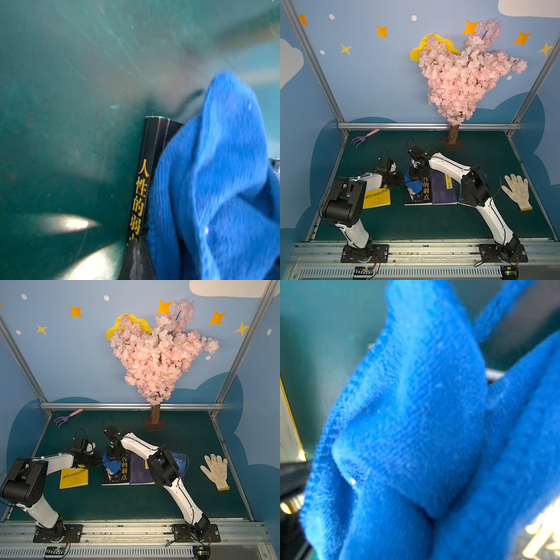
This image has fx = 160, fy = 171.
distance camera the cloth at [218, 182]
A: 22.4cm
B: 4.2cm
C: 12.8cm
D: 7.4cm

D

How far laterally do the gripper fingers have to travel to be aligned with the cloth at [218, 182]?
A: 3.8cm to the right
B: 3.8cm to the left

A

